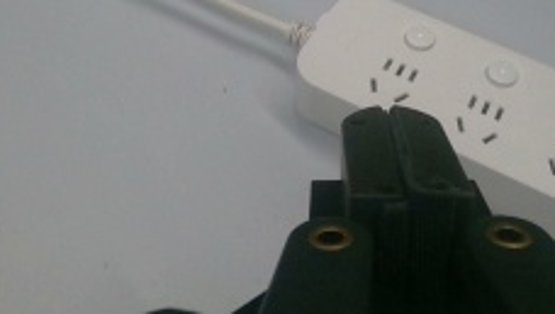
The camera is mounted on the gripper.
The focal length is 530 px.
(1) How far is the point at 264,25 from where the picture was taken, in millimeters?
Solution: The depth is 269 millimeters.
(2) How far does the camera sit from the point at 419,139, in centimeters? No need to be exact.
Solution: 9 centimeters.
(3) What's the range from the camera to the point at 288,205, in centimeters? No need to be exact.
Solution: About 24 centimeters.
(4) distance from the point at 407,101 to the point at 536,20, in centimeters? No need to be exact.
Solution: Estimated: 12 centimeters.
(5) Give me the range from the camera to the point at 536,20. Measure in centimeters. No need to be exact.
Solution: About 29 centimeters.
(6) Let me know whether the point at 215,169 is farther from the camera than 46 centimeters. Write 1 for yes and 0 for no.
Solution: 0
